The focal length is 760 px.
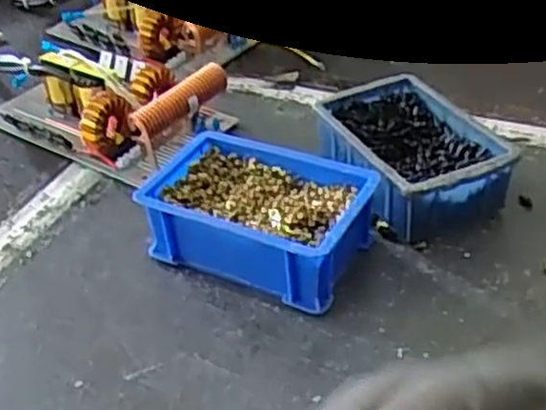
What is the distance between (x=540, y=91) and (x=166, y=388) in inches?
18.29

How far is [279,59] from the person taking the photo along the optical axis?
2.777ft

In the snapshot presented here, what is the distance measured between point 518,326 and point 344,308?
4.27 inches

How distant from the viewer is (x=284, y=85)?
0.763 m

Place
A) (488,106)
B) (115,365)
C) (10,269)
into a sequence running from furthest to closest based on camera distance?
(488,106) > (10,269) > (115,365)

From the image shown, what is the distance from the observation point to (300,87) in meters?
0.756

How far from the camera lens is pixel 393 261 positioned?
1.769 feet

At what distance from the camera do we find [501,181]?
55.5 centimetres

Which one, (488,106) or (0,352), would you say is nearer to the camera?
(0,352)

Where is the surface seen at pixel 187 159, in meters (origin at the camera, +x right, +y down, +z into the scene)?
(-0.065, -0.034, 0.569)

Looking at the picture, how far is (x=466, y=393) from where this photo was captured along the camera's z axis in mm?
226

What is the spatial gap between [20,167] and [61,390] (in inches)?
11.37

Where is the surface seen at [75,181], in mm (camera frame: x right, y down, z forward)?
(-169, -20, 643)

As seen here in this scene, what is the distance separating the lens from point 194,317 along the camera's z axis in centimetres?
50.2

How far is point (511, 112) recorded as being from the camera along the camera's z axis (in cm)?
70.3

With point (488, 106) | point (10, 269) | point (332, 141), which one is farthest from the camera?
point (488, 106)

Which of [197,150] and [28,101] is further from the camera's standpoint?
[28,101]

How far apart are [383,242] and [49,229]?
25.8 centimetres

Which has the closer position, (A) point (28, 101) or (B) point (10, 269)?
(B) point (10, 269)

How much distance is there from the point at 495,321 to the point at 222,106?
1.172 feet

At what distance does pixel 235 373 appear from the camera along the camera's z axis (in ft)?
1.507

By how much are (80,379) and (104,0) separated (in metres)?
0.577

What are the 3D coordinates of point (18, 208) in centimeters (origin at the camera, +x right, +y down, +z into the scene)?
(-21.0, 0.3, 61.7)
